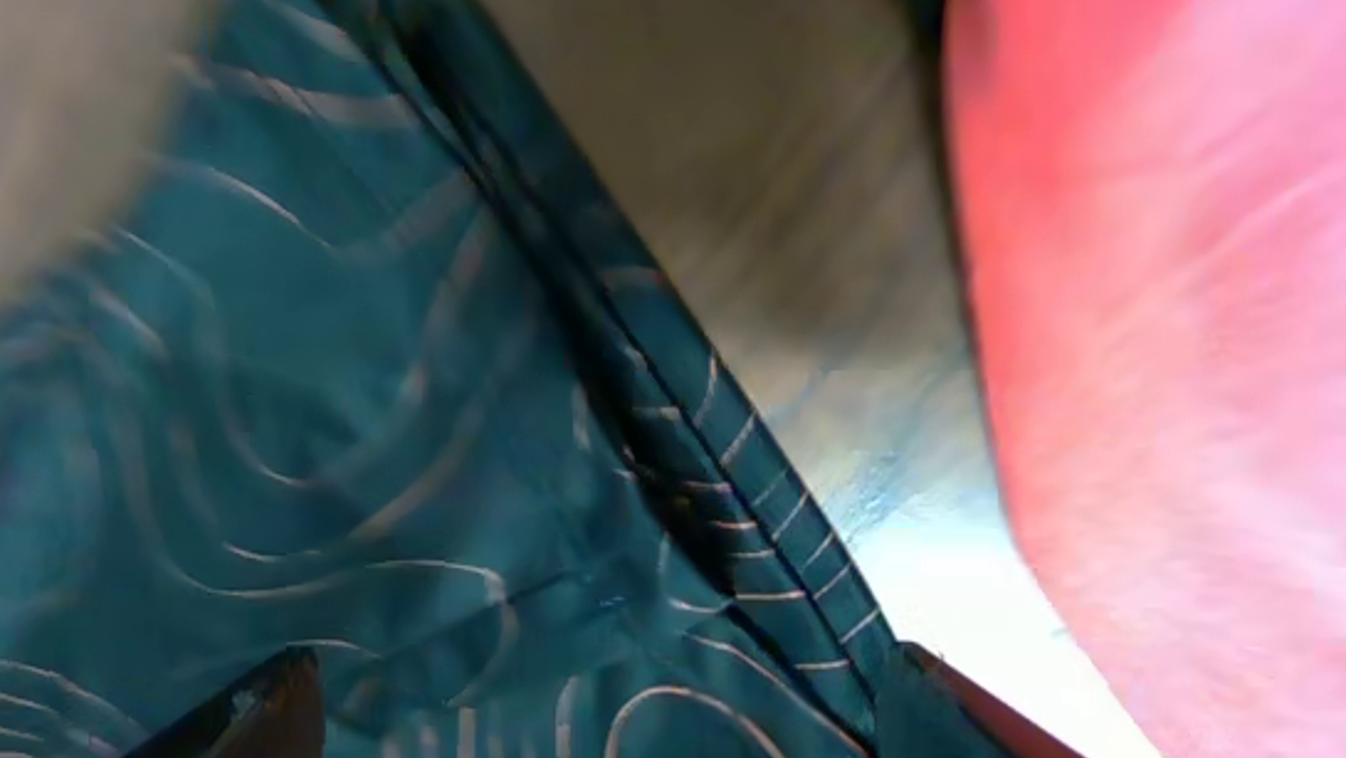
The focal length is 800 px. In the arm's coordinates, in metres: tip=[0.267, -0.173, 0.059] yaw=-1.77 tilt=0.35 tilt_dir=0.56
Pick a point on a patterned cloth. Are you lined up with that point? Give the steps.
Patterned cloth: at (351, 423)
Going straight down, the gripper lands at: (682, 526)
Offset right in the image ≈ -0.074 m
Offset up in the image ≈ 0.018 m
Image right, in the arm's axes = (cos(yaw), sin(yaw)) = (cos(-1.77), sin(-1.77)) = (-0.198, -0.980)
Image up, in the arm's axes = (-sin(yaw), cos(yaw)) = (0.980, -0.198)
Move = offset right · image right + offset up · image up = -0.074 · (-0.198, -0.980) + 0.018 · (0.980, -0.198) = (0.032, 0.069) m
Goal = tip + move = (0.267, -0.173) + (0.032, 0.069) = (0.299, -0.104) m
Length of the move = √(0.032² + 0.069²) = 0.076 m
Lined up (within 0.02 m)? 0.076 ≥ 0.02, so no
